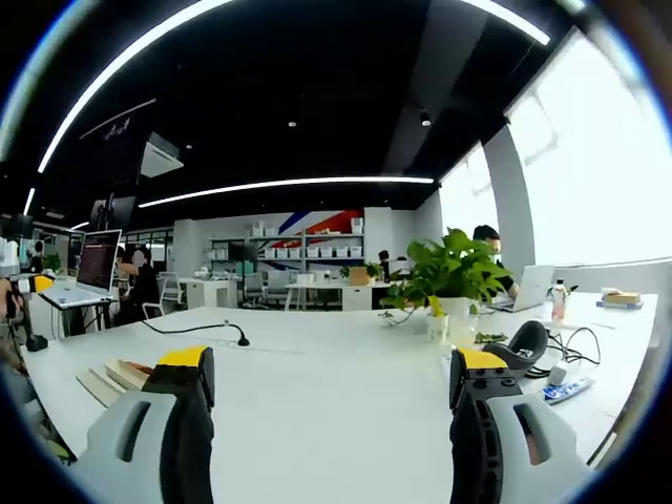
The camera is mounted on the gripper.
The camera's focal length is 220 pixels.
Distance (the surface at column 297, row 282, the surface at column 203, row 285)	1.54 m.
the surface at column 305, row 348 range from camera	0.60 m.
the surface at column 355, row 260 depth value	4.93 m.
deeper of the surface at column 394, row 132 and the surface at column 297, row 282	The surface at column 297, row 282.
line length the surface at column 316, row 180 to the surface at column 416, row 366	3.51 m.
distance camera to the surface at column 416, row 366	0.44 m.
